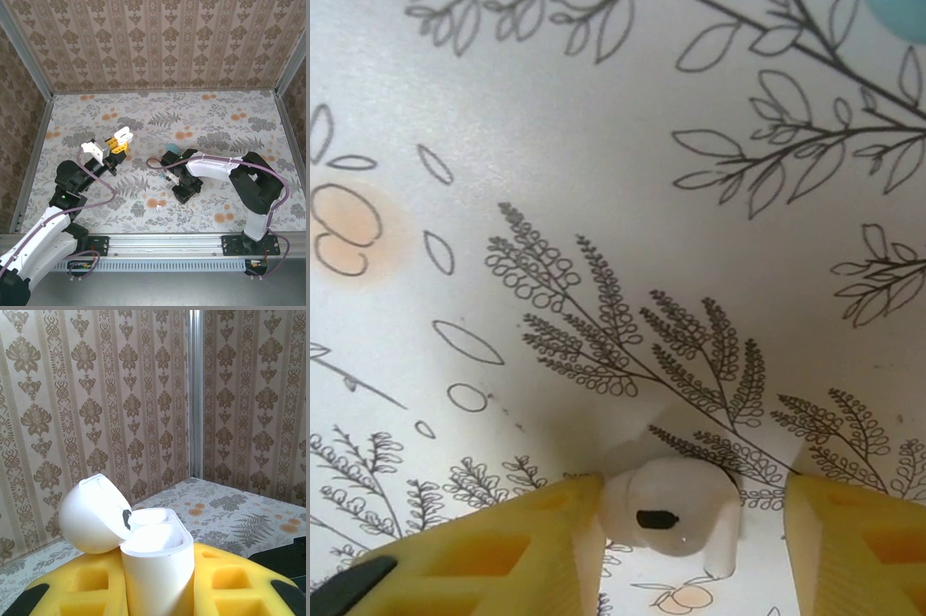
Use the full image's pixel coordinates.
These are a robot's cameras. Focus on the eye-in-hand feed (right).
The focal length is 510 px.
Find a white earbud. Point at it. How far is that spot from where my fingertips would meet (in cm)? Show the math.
Where the fingertips would meet: at (695, 497), depth ≈ 9.3 cm
White earbud: at (660, 515), depth ≈ 8.4 cm
Forward = object depth - fingertip depth = 8.4 - 9.3 = -0.9 cm
Right of the fingertips ≈ -0.6 cm
Down from the fingertips ≈ 0.0 cm
Straight-line distance = sqrt(forward^2 + right^2 + down^2) = sqrt((-0.9)^2 + (-0.6)^2 + 0.0^2) = 1.1 cm
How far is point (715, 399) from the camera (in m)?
0.080
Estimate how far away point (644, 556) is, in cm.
10.3
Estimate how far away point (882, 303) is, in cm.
7.0
